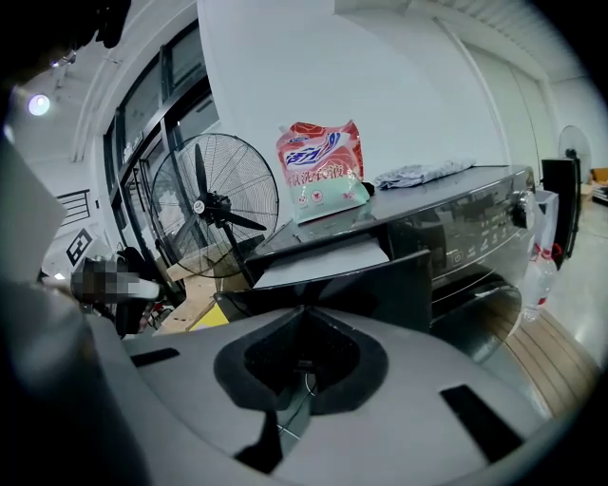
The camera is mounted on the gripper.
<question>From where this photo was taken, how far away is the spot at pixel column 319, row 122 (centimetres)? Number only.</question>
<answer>73.9</answer>
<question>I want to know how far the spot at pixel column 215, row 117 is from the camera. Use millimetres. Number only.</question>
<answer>1076</answer>
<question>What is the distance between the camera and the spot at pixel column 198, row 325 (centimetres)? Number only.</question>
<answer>54.0</answer>
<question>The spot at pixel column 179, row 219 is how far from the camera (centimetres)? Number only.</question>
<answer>141.4</answer>
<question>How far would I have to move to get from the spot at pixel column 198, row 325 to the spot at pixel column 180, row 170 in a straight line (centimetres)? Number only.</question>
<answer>169.4</answer>
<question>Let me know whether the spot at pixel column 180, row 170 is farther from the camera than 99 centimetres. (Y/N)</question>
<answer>Y</answer>
